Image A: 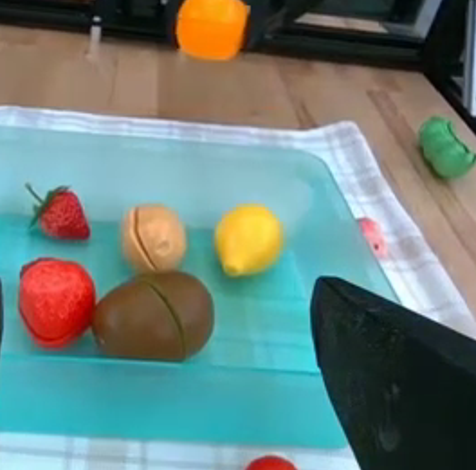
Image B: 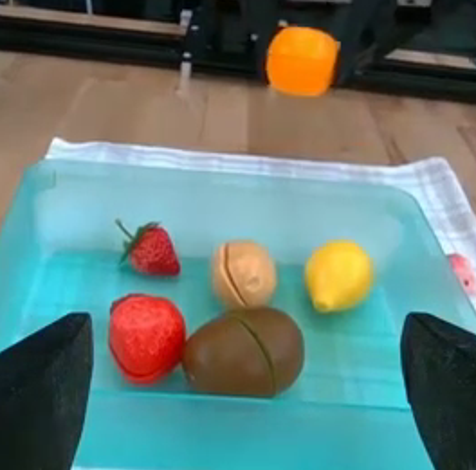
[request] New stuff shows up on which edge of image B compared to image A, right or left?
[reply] left
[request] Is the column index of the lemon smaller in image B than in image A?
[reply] no
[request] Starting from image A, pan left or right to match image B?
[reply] left
